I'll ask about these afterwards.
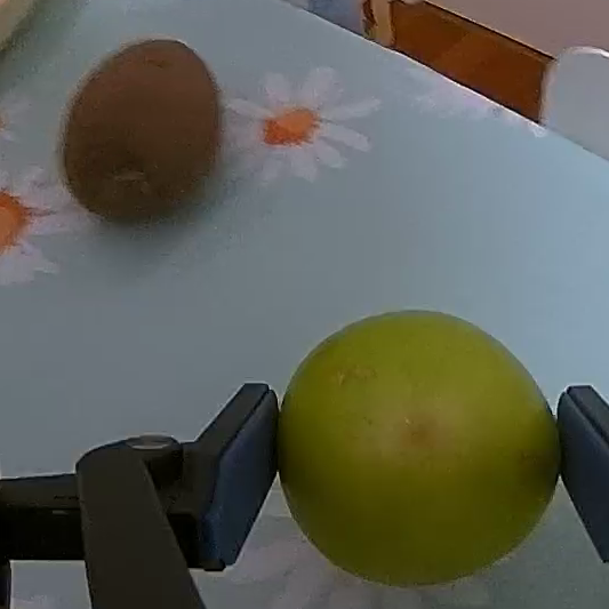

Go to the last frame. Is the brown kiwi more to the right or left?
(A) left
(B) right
(A) left
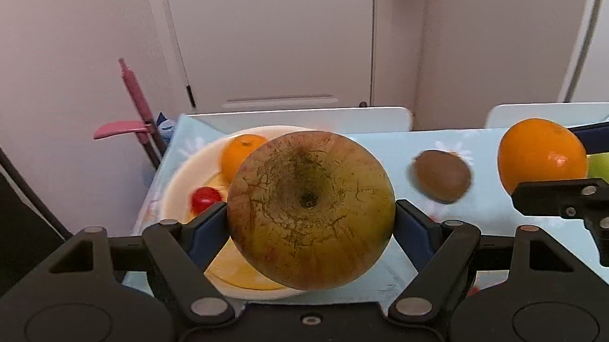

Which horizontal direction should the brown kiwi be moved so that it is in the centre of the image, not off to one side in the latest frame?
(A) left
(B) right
(A) left
